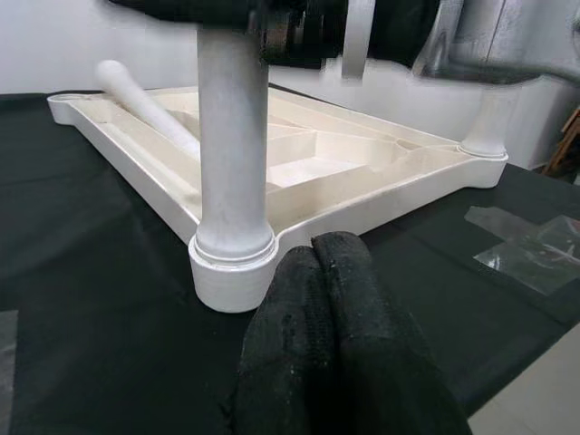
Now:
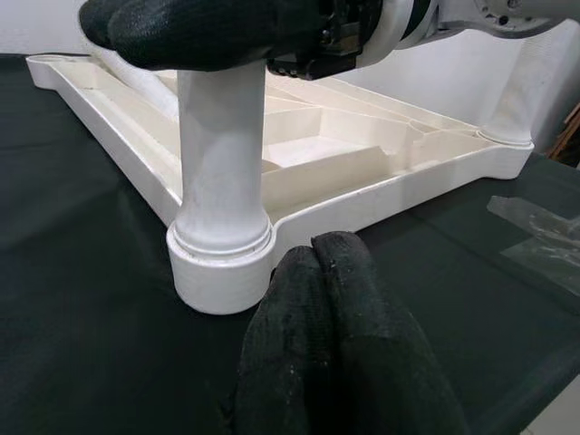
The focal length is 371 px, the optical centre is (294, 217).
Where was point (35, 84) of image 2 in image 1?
[55, 121]
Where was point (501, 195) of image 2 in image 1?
[479, 205]
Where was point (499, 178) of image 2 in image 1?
[480, 187]
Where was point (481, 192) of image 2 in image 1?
[463, 201]
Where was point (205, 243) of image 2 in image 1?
[220, 252]
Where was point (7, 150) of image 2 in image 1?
[37, 180]
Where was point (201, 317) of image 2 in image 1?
[217, 316]
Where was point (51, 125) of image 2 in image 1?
[72, 156]
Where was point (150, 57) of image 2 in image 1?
moved
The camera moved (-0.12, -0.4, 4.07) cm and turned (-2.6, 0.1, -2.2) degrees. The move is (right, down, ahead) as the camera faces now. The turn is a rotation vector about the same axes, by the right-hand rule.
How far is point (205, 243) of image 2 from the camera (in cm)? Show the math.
Same point in image 1: (220, 252)
Lens distortion: small
Corrected for the turn = (220, 252) rotated by (2.6, -0.1, 2.2) degrees = (219, 232)
Disparity in x = 219 - 205 = 14 px
Pixels from centre = 219 - 294 = -75 px
Depth = (focal length * move right - pixels from centre * move ahead) / disparity = (371 * (-0.12) - (-75) * 4.07) / 14 = (-44.52 - (-305.25)) / 14 = 260.73 / 14 = 18.6 cm
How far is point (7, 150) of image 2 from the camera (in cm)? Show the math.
Same point in image 1: (37, 180)
Lens distortion: small
Corrected for the turn = (37, 180) rotated by (2.6, -0.1, 2.2) degrees = (36, 153)
Disparity in x = 36 - 7 = 29 px
Pixels from centre = 36 - 294 = -258 px
Depth = (focal length * move right - pixels from centre * move ahead) / disparity = (371 * (-0.12) - (-258) * 4.07) / 29 = (-44.52 - (-1050.06)) / 29 = 1005.54 / 29 = 34.7 cm
